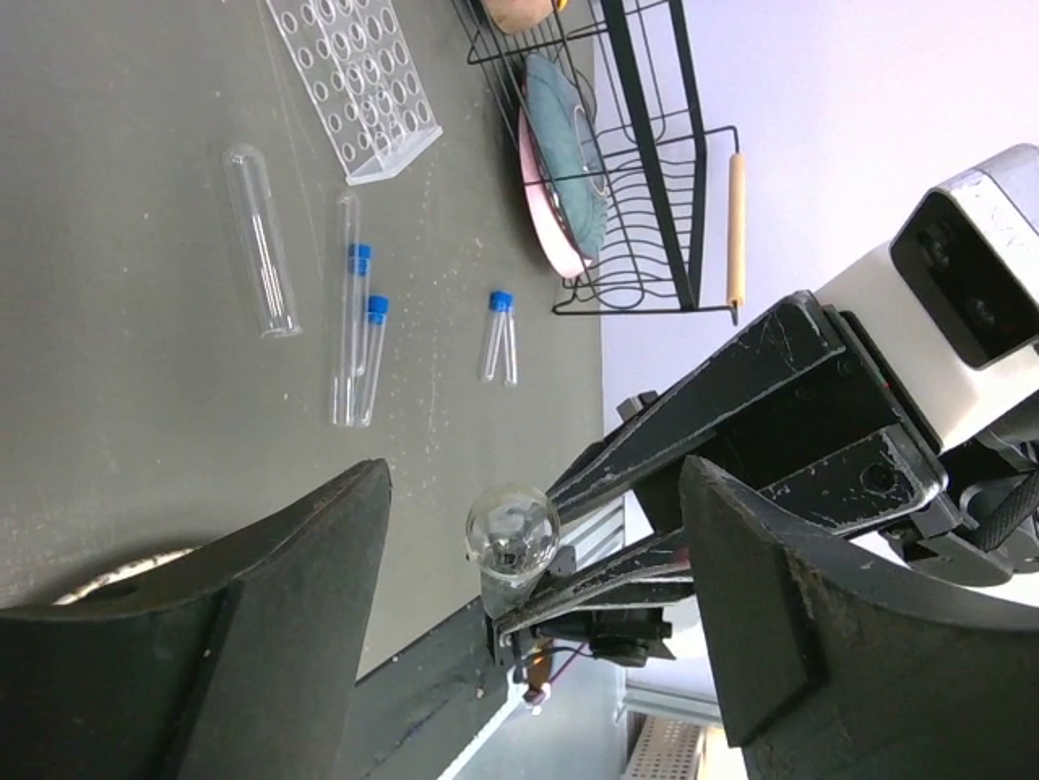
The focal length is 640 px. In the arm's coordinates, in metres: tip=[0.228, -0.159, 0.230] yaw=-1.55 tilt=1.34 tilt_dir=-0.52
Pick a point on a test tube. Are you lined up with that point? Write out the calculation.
Test tube: pixel (244, 163)
Spot straight below the gripper: (28, 469)
Offset right in the picture ≈ 0.084 m
Offset up in the picture ≈ 0.160 m
Picture right, in the arm's axes = (cos(yaw), sin(yaw)) = (cos(-1.55), sin(-1.55)) = (0.021, -1.000)
Picture up, in the arm's axes = (-sin(yaw), cos(yaw)) = (1.000, 0.021)
Move = offset right × picture right + offset up × picture up = 0.084 × (0.021, -1.000) + 0.160 × (1.000, 0.021) = (0.162, -0.081) m
New position = tip + move = (0.228, -0.159) + (0.162, -0.081) = (0.390, -0.240) m
Length of the move = √(0.162² + (-0.081)²) = 0.181 m
Lined up (within 0.02 m)? 0.181 ≥ 0.02, so no
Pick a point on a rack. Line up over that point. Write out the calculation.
Rack: pixel (646, 147)
Spot straight below the gripper: (28, 469)
Offset right in the picture ≈ 0.335 m
Offset up in the picture ≈ 0.250 m
Picture right, in the arm's axes = (cos(yaw), sin(yaw)) = (cos(-1.55), sin(-1.55)) = (0.021, -1.000)
Picture up, in the arm's axes = (-sin(yaw), cos(yaw)) = (1.000, 0.021)
Move = offset right × picture right + offset up × picture up = 0.335 × (0.021, -1.000) + 0.250 × (1.000, 0.021) = (0.257, -0.330) m
New position = tip + move = (0.228, -0.159) + (0.257, -0.330) = (0.485, -0.489) m
Length of the move = √(0.257² + (-0.330)²) = 0.418 m
Lined up to begin with (within 0.02 m)? 0.418 ≥ 0.02, so no
